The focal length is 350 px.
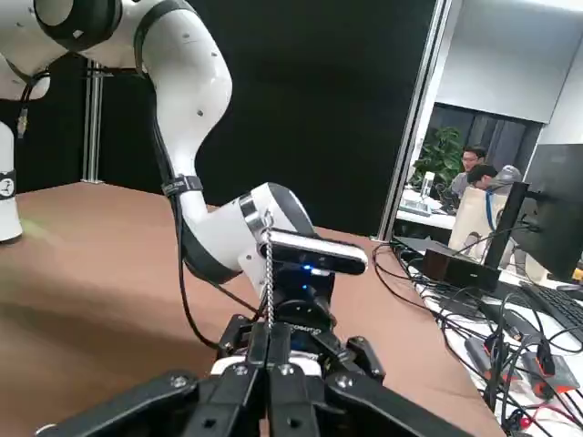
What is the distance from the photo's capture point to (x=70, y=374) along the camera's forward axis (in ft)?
1.46

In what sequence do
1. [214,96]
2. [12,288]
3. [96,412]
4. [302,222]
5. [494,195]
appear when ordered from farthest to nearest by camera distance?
[494,195]
[12,288]
[214,96]
[302,222]
[96,412]

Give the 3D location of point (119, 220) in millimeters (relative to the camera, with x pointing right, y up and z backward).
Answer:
(-513, -2, -1040)

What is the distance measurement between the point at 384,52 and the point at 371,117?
0.23m

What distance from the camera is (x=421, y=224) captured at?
219.8 cm

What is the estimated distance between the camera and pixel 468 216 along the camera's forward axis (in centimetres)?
148.9

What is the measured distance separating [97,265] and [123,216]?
0.38 metres

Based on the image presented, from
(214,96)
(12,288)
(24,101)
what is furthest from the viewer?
(24,101)

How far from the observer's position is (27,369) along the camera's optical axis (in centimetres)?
44.0

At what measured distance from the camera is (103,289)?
0.65 meters

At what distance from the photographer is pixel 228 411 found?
8.9 centimetres

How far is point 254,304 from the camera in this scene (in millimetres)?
714

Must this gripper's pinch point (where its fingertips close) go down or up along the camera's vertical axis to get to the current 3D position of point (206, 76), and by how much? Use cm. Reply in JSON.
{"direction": "up", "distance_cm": 24.4}

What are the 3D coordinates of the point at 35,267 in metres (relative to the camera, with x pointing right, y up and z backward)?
(-0.504, -0.092, -0.684)

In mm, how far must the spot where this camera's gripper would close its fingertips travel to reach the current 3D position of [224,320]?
511

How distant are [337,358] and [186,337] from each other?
361mm

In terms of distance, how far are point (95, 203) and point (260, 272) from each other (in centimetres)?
97.9

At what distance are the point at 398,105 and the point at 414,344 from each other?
900 mm

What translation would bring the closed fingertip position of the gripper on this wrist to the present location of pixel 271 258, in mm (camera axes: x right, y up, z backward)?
(-11, 21, -154)

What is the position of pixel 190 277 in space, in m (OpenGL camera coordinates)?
(-0.224, -0.126, -0.775)

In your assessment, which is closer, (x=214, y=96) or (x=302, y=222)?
(x=302, y=222)

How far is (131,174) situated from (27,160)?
14.09 inches

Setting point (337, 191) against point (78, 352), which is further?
point (337, 191)

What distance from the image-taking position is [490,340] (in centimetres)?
65.8

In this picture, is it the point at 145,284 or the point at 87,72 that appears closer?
the point at 145,284

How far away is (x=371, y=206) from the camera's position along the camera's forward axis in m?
1.36

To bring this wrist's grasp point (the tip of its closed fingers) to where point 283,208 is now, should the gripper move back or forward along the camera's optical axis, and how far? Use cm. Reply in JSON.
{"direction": "forward", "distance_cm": 24.1}
